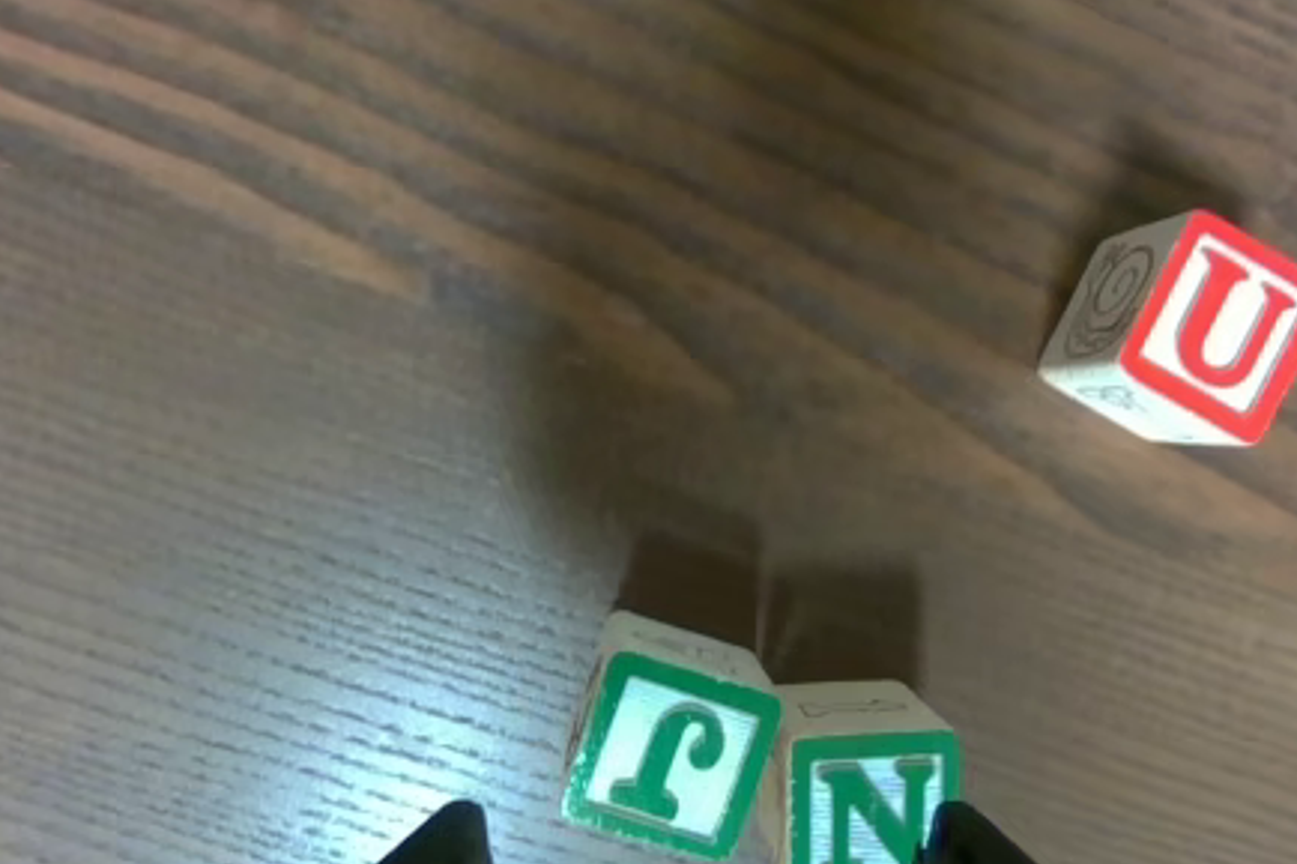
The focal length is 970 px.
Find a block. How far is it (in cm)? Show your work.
Location: (1184, 336)
Edges: (1085, 276), (1288, 385)
Apparent size = √((1288 − 1085)² + (385 − 276)²) = 230 px
Actual size ≈ 4.0 cm
Depth = focal length × actual size ÷ apparent size = 970 × 4.0 ÷ 230 = 16.9 cm
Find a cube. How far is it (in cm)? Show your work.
Location: (673, 733)
Edges: (582, 712), (765, 768)
Apparent size = √((765 − 582)² + (768 − 712)²) = 191 px
Actual size ≈ 3.1 cm
Depth = focal length × actual size ÷ apparent size = 970 × 3.1 ÷ 191 = 15.7 cm
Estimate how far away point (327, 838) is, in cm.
18.4
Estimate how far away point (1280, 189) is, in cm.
19.1
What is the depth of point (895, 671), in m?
0.19
